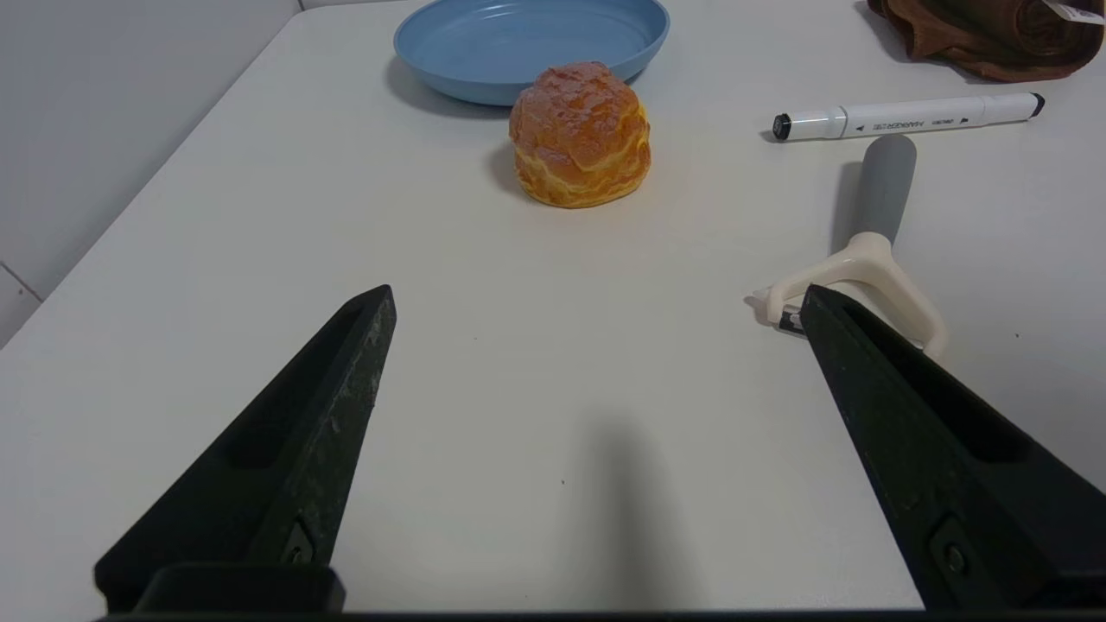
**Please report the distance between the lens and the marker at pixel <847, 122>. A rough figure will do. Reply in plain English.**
The marker at pixel <847, 122> appears at a camera distance of 31 centimeters.

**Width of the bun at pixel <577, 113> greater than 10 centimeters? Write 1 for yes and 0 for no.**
0

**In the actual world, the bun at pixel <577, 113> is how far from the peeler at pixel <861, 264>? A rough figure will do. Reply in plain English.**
The straight-line distance between the bun at pixel <577, 113> and the peeler at pixel <861, 264> is 14 centimeters.

